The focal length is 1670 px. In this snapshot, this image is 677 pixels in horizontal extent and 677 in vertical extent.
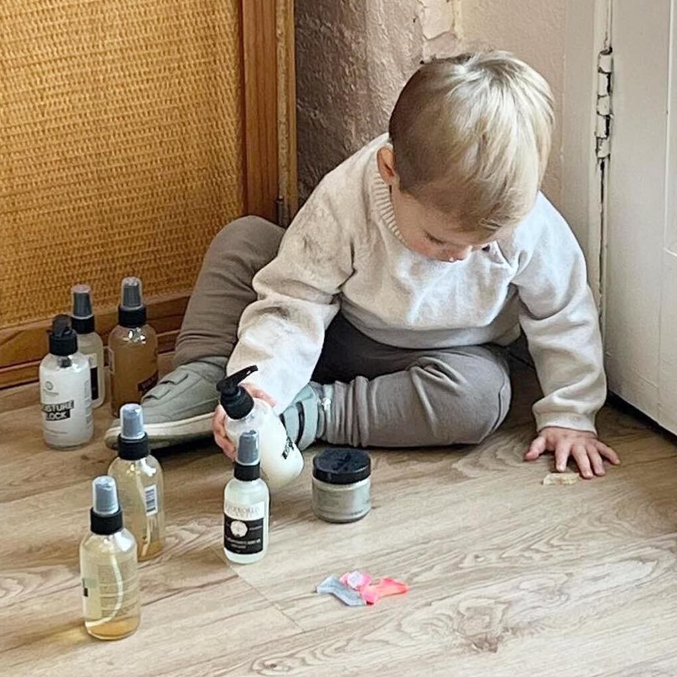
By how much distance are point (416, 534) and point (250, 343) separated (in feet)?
1.04

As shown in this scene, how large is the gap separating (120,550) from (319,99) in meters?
1.05

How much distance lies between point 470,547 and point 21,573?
1.62 feet

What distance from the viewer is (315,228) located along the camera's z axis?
6.66 ft

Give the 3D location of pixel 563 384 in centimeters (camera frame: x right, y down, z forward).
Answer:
(28, 6, 209)

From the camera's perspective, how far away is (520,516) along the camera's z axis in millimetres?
1924

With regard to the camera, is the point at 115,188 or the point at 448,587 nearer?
the point at 448,587

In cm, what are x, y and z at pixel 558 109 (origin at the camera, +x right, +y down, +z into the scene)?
(28, -30, 216)

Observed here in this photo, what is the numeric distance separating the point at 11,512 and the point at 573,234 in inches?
31.3

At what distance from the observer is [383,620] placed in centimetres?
173

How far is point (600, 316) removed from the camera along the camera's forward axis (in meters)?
2.18

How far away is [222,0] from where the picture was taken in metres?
2.23

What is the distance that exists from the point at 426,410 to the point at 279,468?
0.22 metres

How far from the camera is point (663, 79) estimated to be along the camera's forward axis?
1967 mm

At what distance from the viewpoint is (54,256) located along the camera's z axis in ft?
7.32

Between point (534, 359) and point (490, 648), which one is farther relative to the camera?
point (534, 359)

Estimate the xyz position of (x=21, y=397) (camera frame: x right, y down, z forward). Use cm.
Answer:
(-43, 8, 224)

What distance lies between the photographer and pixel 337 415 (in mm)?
2062

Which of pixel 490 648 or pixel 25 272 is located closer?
pixel 490 648

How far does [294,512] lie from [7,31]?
2.33 feet

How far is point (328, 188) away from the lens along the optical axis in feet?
6.70
